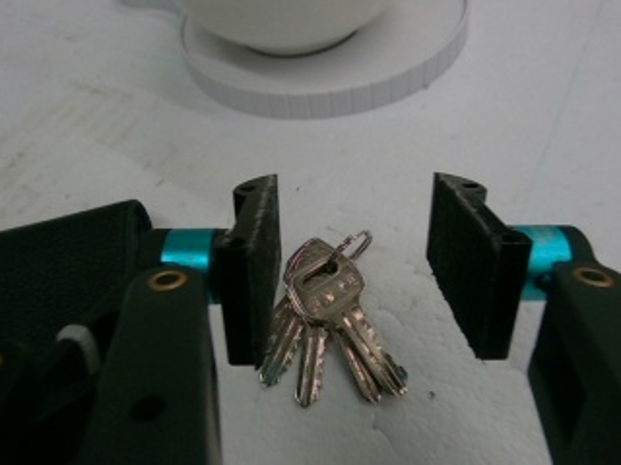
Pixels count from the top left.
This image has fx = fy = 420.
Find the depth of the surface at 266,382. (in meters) Roughly 0.137 m.
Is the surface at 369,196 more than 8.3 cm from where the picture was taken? Yep
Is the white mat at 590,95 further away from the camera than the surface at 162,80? Nope
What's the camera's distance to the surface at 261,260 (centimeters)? Somewhere near 8.8 cm.
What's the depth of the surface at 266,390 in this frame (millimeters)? I'd estimate 136 mm.
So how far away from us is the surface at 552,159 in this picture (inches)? Somewhere near 6.9 in.
